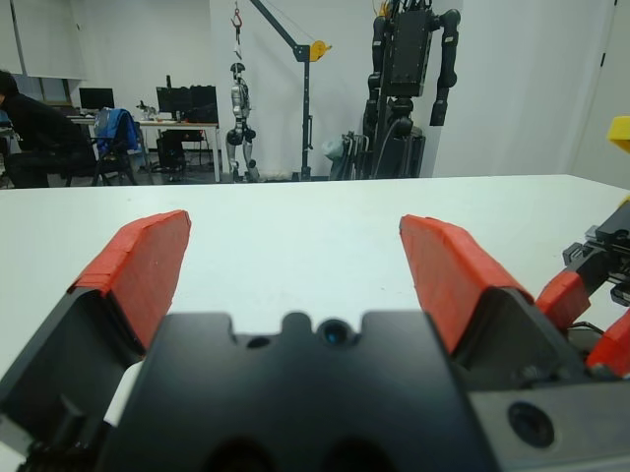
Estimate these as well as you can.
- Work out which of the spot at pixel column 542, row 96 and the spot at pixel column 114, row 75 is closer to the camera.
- Checking the spot at pixel column 542, row 96 against the spot at pixel column 114, row 75, the one with less depth is the spot at pixel column 542, row 96.
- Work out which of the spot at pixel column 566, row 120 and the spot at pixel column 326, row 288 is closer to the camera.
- Checking the spot at pixel column 566, row 120 against the spot at pixel column 326, row 288, the one with less depth is the spot at pixel column 326, row 288.
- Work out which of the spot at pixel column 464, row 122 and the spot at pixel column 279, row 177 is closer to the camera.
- Checking the spot at pixel column 464, row 122 against the spot at pixel column 279, row 177, the one with less depth is the spot at pixel column 464, row 122.
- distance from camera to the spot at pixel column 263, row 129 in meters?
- The range from the camera to the spot at pixel column 263, row 129 is 2.76 m.
